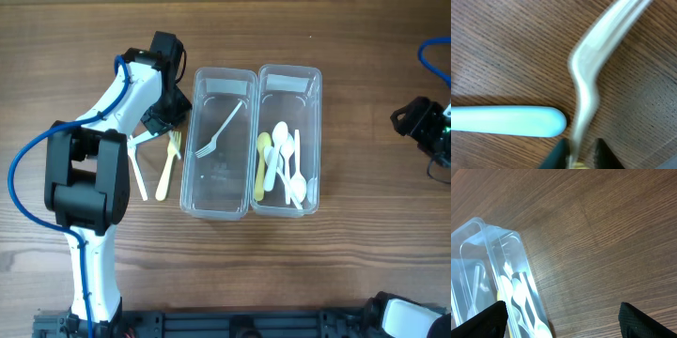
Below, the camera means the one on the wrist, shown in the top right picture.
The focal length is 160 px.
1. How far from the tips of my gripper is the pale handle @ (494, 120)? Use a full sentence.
Measured at the fingertips, my distance to the pale handle @ (494, 120) is 0.054 m.
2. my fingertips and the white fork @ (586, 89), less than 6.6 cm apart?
Yes
